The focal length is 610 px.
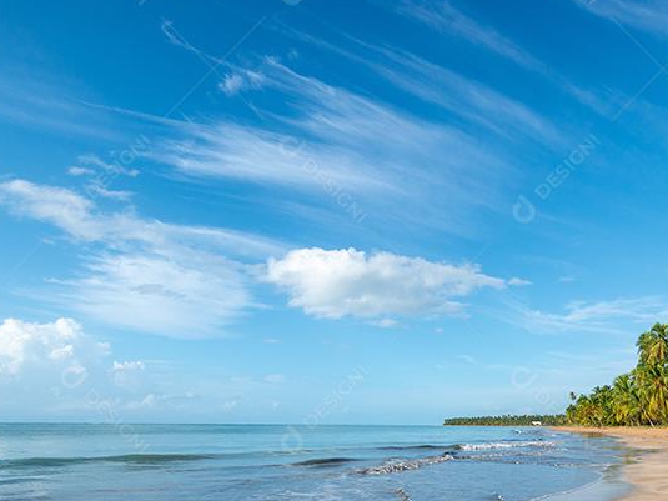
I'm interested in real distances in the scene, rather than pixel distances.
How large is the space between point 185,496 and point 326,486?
4.40 metres

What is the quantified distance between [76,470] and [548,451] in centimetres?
2912

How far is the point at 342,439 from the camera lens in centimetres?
7769

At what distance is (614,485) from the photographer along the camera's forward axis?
54.3 ft

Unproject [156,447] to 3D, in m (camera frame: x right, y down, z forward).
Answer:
(-13.35, 15.69, 49.55)

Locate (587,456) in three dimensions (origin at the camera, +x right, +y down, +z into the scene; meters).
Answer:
(14.56, 11.87, 32.00)

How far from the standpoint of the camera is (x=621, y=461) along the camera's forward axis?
1062 inches

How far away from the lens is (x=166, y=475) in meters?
24.0

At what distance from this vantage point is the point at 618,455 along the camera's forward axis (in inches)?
1255

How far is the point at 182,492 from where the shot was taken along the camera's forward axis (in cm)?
1779

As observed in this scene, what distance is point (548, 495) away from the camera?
50.3 feet

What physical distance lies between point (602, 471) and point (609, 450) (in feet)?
60.0

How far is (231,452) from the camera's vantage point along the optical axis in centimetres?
4232

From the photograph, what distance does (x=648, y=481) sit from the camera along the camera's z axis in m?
16.8

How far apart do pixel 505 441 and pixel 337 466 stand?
142ft

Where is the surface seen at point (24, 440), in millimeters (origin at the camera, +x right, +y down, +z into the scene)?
(-28557, 18413, 62403)
